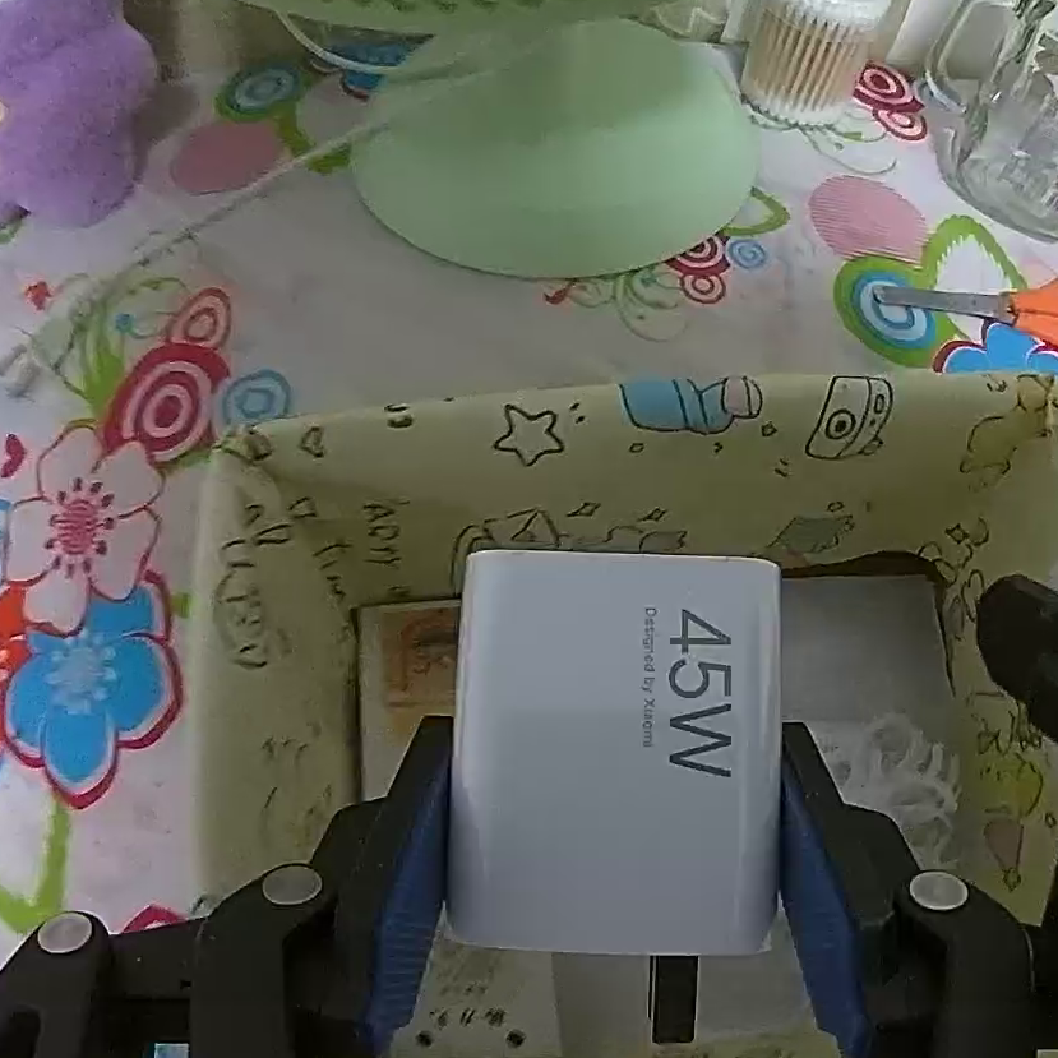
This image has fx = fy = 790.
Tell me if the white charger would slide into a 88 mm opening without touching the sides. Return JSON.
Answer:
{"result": true}
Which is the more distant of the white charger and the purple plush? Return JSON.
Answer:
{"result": "purple plush"}
